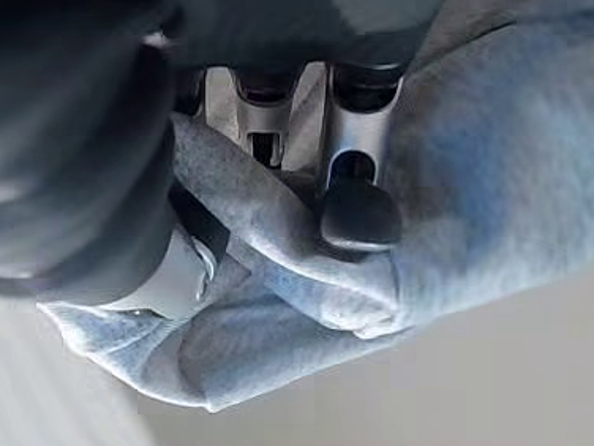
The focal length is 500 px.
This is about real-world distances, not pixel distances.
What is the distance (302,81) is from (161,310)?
0.067m

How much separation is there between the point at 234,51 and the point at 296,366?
0.256 feet

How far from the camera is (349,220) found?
9.7cm

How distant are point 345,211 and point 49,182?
56 mm

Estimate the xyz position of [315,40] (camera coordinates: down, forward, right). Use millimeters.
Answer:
(-31, 88, 3)

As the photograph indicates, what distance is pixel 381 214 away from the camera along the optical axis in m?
0.098

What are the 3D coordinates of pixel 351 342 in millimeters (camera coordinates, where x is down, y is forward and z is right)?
(30, 126, 13)

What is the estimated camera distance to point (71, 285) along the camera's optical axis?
0.074 meters

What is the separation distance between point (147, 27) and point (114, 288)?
4.2 cm

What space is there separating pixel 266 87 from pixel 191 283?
4.6 centimetres

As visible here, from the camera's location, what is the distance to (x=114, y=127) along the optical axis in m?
0.062

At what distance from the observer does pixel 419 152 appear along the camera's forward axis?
12.9cm

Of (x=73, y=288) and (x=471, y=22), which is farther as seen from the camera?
(x=471, y=22)

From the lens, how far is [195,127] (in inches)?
3.90

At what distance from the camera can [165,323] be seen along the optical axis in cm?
11.3

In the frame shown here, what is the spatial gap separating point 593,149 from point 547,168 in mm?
12

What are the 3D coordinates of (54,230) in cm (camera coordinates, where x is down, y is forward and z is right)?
(0.1, 6.2, -3.2)

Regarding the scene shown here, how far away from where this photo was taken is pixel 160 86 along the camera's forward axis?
0.069 m

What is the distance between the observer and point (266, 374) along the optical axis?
126mm

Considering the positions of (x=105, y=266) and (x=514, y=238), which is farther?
(x=514, y=238)
